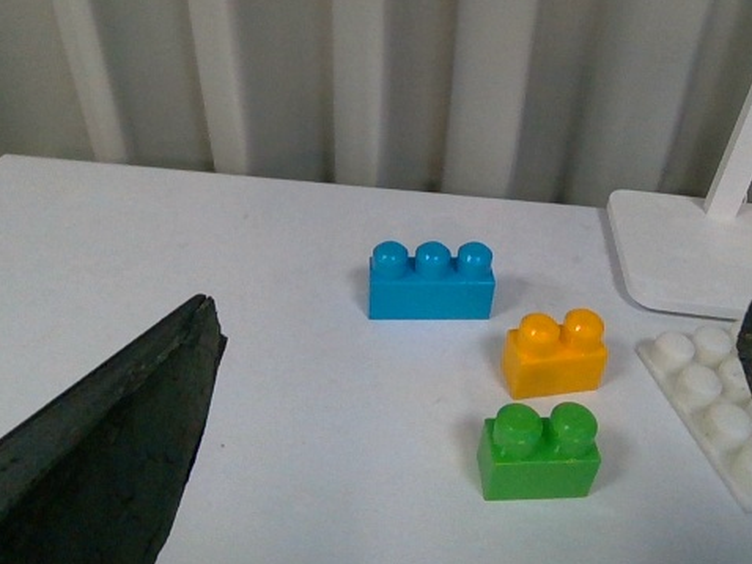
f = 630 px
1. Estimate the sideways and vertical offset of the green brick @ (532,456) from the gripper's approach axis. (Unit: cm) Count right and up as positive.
(5.7, -23.8)
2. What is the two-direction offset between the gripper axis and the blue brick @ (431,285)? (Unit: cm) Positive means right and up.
(0.3, -22.9)
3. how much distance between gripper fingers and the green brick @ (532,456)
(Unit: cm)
29.1
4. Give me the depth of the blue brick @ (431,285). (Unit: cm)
48.0
